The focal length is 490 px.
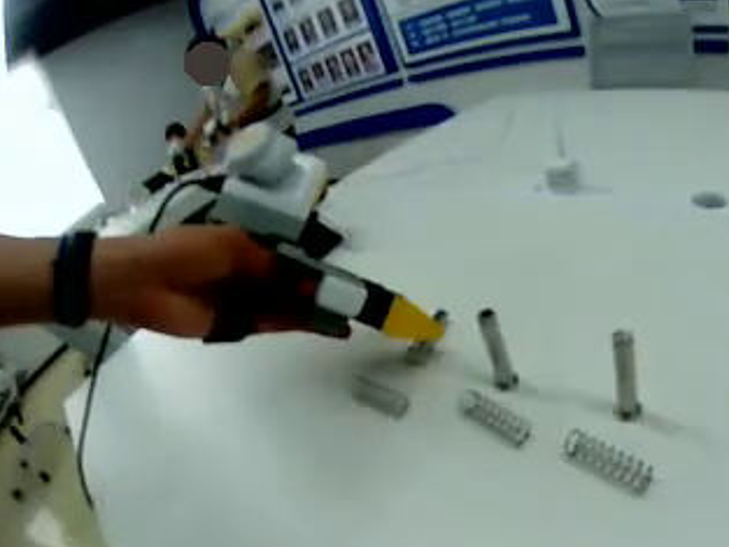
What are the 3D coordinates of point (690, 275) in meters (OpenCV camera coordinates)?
(0.251, -0.008, 0.322)

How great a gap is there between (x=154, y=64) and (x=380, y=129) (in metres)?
2.519

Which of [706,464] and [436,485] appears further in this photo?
[436,485]

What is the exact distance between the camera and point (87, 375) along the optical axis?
2.970m

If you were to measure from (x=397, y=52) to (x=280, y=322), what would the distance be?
2876mm

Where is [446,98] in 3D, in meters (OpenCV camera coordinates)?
(0.439, -1.062, 2.788)

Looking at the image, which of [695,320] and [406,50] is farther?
[406,50]

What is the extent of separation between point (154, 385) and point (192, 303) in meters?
0.295

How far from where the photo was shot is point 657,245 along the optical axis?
373mm

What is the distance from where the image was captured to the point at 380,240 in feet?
2.001

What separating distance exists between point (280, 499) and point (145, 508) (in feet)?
0.488

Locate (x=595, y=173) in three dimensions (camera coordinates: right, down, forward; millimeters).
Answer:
(279, -136, 557)

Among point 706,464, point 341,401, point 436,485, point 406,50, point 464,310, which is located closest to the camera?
point 706,464

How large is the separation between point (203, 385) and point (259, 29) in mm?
3869

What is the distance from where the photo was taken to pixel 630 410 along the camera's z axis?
236mm

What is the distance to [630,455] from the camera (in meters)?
0.208

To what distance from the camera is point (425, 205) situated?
0.660 meters

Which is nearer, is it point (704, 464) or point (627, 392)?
point (704, 464)

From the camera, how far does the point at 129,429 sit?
0.478m

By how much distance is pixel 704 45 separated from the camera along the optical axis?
1.535 metres

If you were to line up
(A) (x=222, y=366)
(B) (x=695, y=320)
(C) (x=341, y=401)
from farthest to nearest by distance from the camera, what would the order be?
(A) (x=222, y=366)
(C) (x=341, y=401)
(B) (x=695, y=320)

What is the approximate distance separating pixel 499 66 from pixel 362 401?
2.477 m

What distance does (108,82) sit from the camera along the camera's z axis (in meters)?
3.846
